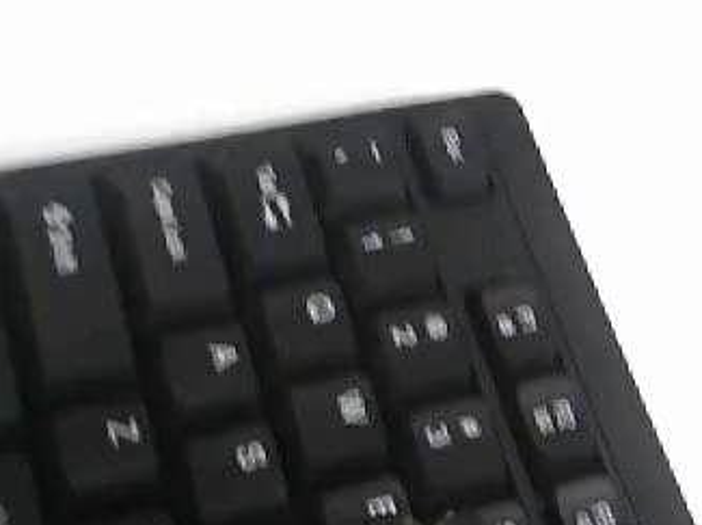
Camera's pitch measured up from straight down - 30 deg
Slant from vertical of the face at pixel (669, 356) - 90 deg
